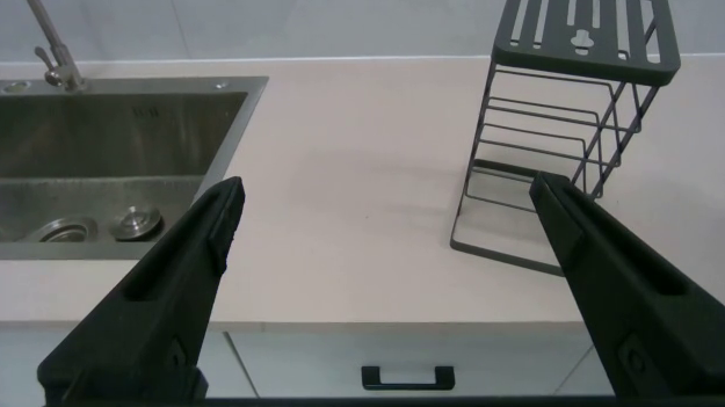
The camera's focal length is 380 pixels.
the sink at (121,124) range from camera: 66.9 centimeters
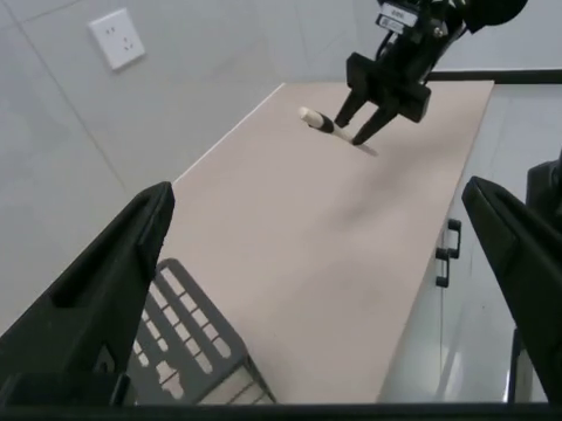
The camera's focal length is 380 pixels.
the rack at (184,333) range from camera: 33.7 centimeters
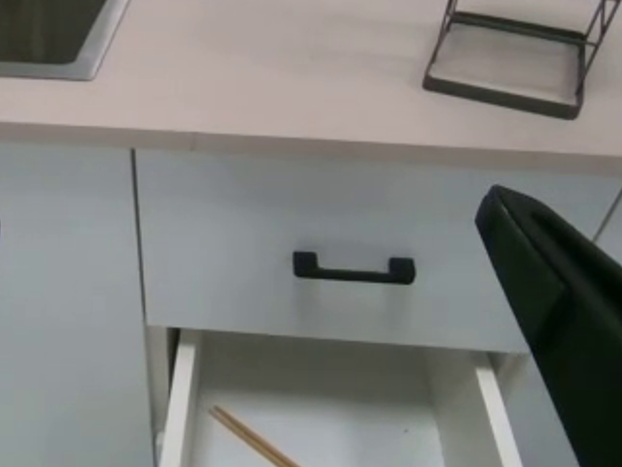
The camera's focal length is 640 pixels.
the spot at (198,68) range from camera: 51.9 centimeters
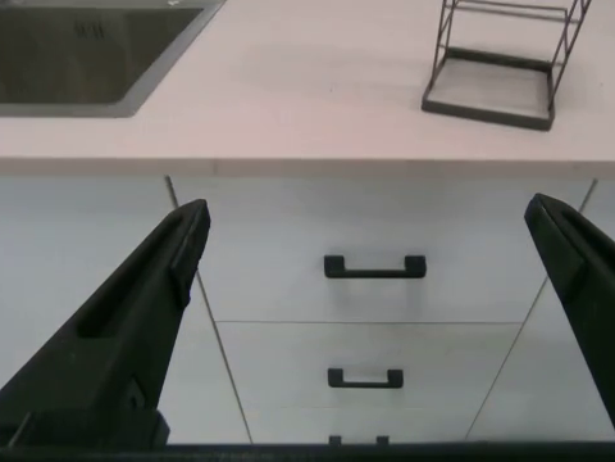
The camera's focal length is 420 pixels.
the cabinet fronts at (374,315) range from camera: 46.5 centimeters
